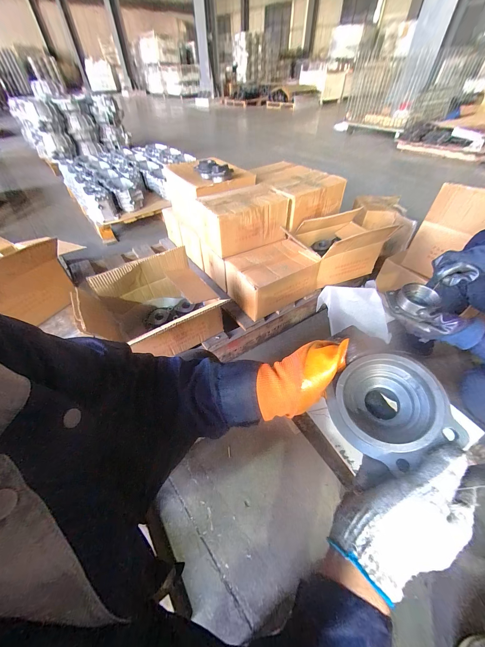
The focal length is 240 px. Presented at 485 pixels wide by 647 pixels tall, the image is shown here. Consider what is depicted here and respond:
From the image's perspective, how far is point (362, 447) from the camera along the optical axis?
233 millimetres

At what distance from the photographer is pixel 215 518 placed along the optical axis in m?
0.67

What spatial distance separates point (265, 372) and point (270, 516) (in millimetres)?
620

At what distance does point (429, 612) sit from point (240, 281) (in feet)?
3.15

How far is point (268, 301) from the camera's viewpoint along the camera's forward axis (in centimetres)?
90.1

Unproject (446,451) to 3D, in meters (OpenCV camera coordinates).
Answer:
(0.170, 0.107, 0.201)

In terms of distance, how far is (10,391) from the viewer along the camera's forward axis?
166mm

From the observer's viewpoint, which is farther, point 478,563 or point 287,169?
point 287,169

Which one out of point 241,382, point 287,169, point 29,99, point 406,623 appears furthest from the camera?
point 29,99

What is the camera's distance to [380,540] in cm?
17.9

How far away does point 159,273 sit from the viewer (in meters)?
0.85

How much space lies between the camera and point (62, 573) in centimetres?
13.9

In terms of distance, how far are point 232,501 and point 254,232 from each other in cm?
90.8

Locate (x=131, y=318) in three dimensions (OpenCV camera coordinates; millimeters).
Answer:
(-400, -17, 870)

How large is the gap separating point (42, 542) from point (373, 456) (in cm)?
25.2

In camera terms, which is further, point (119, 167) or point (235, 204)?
point (119, 167)

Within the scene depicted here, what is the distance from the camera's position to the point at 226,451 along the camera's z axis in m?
0.78

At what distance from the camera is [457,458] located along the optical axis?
0.20 metres

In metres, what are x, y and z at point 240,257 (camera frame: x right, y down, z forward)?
(-0.007, -0.267, 0.972)

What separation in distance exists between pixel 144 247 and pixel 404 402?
5.176 feet

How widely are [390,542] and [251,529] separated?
24.23 inches

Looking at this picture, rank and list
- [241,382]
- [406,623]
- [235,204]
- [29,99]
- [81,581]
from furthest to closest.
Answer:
[29,99]
[235,204]
[406,623]
[241,382]
[81,581]
